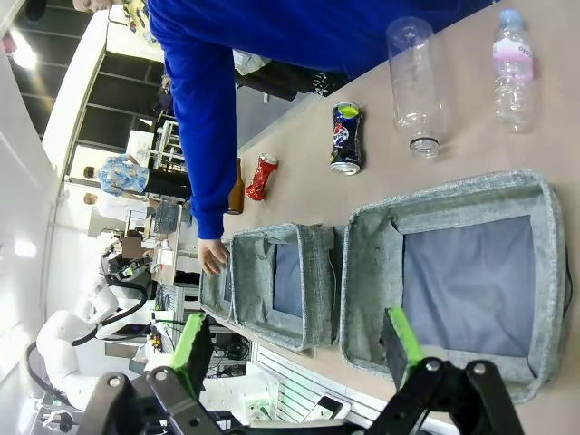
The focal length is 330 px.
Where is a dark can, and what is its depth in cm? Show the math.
Position in the image: (346, 137)
Opposite edges: (333, 139), (361, 139)
Apparent size = 361 - 333 = 28 px
Real size ≈ 5.0 cm
Distance = focal length × real size / apparent size = 330 × 5.0 / 28 = 58.9 cm
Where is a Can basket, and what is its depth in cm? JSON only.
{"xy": [453, 197], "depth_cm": 35.2}
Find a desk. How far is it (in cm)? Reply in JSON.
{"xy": [381, 180], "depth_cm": 53.3}
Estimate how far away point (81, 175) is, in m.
5.228
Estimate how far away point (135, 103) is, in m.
5.883
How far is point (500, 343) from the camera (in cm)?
30.6
